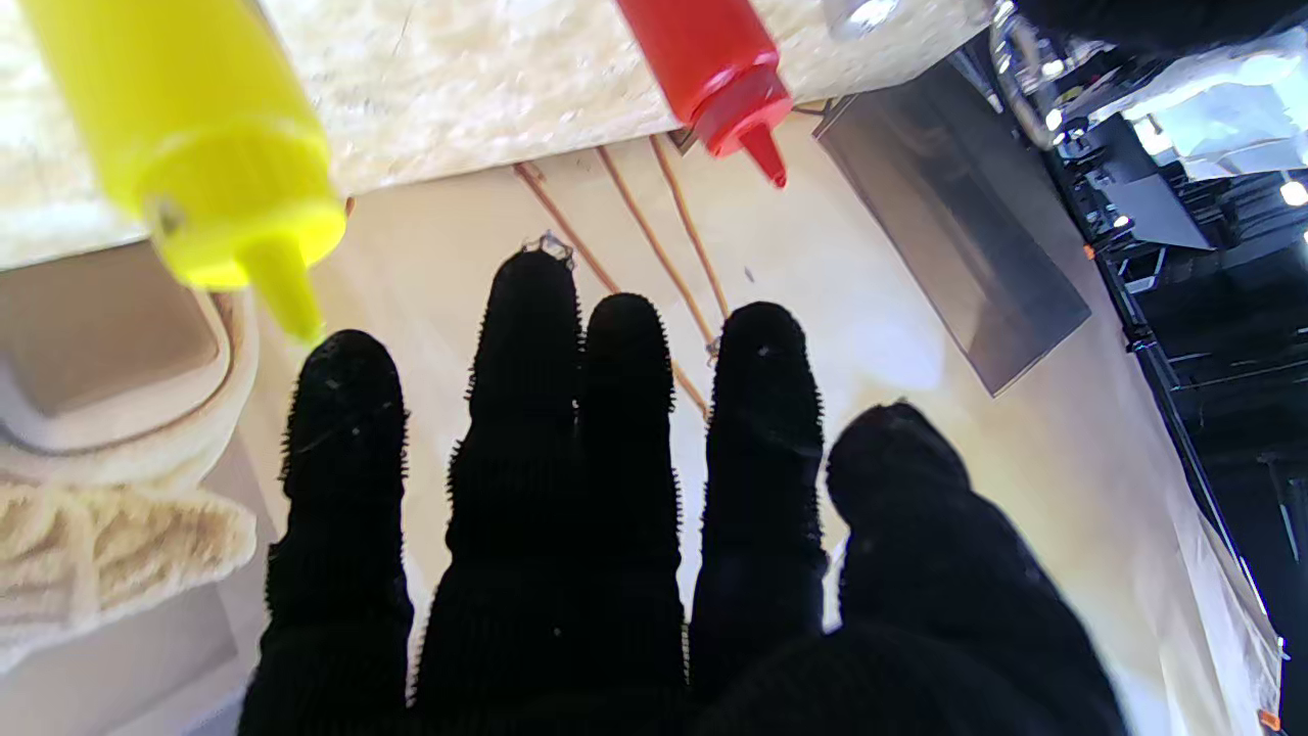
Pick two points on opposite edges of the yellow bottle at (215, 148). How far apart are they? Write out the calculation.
Real size ≈ 4.5 cm
Edges: (109, 198), (313, 104)
Size in the image = √((313 - 109)² + (198 - 104)²) = 225 px
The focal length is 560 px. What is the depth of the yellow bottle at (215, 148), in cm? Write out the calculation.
Distance = focal length × real size / size in the image = 560 × 4.5 / 225 = 11.2 cm
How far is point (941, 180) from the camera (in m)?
0.785
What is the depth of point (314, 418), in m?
0.089
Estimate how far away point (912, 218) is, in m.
0.705
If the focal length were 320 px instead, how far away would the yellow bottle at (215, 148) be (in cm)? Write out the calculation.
Distance = focal length × real size / size in the image = 320 × 4.5 / 225 = 6.4 cm
